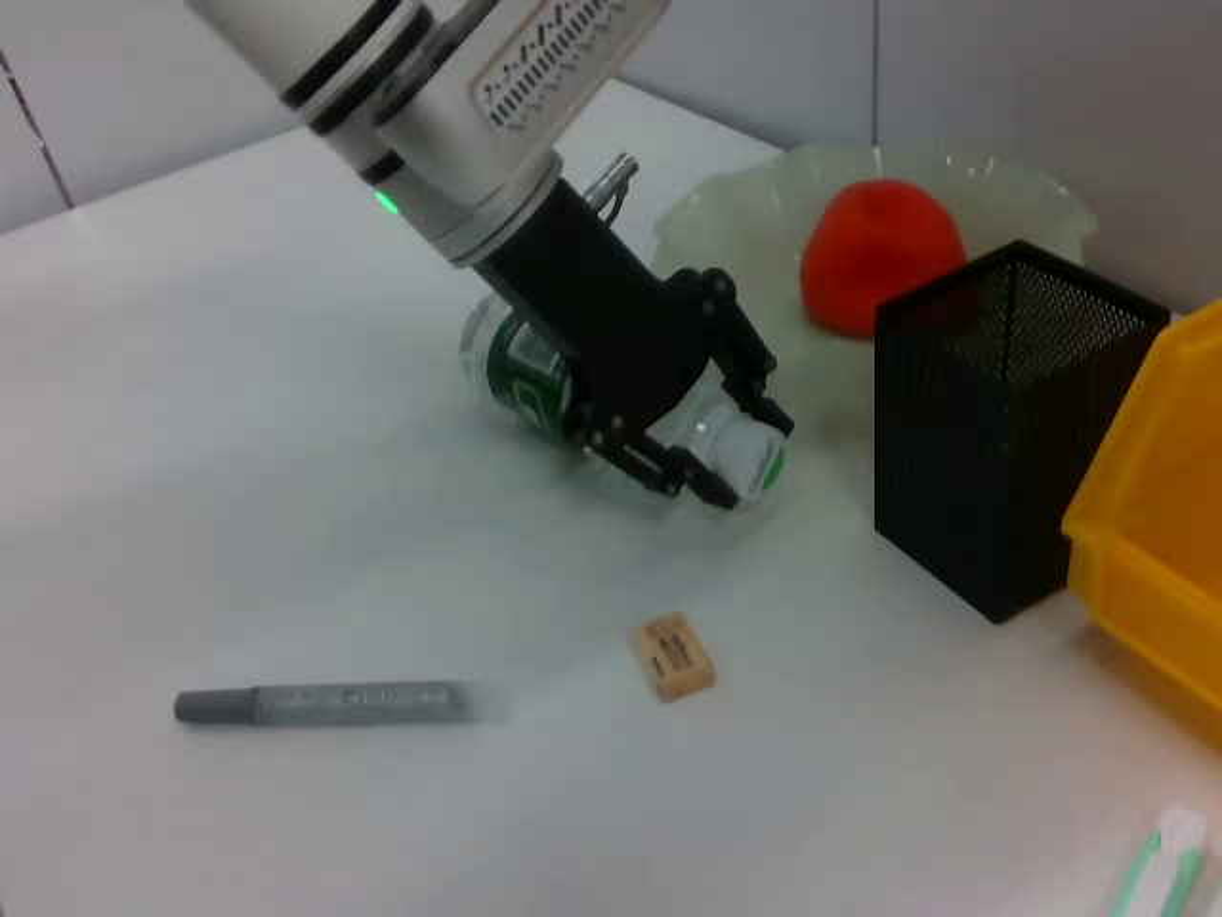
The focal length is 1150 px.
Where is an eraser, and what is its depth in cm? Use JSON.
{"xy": [676, 663], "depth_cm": 43.6}
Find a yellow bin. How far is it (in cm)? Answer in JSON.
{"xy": [1142, 524], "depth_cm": 40.5}
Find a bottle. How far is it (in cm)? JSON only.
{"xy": [516, 371], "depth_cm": 53.1}
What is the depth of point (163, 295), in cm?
74.3
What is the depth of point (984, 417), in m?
0.398
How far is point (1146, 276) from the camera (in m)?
0.611
